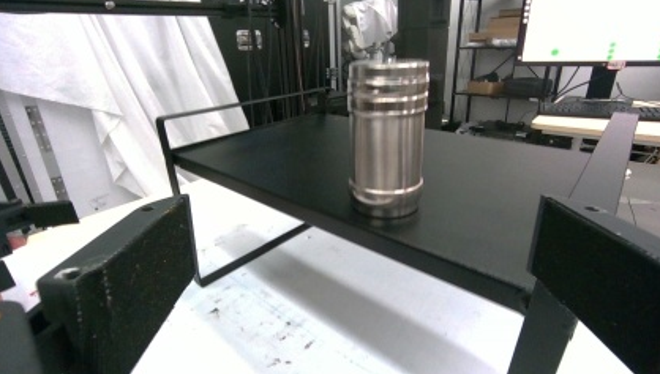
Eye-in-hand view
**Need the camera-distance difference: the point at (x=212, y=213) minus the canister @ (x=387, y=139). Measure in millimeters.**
About 359 millimetres.

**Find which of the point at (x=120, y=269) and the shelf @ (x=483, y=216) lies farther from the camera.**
The shelf @ (x=483, y=216).

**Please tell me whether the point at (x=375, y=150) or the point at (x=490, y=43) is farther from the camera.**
The point at (x=490, y=43).

